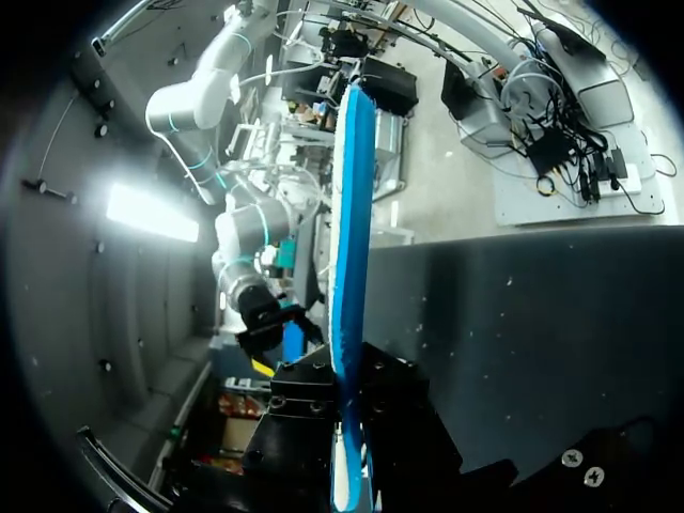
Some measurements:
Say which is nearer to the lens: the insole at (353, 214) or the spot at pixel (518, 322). Looks like the insole at (353, 214).
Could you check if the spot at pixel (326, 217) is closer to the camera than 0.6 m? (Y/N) N
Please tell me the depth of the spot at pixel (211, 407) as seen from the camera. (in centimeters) It's 346.6 cm away.
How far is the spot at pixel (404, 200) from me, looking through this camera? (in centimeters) Looks like 176.4 cm.
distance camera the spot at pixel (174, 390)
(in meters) Roughly 2.725 m from the viewpoint.
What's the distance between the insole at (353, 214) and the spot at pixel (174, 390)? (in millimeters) About 4798 mm, straight-line.
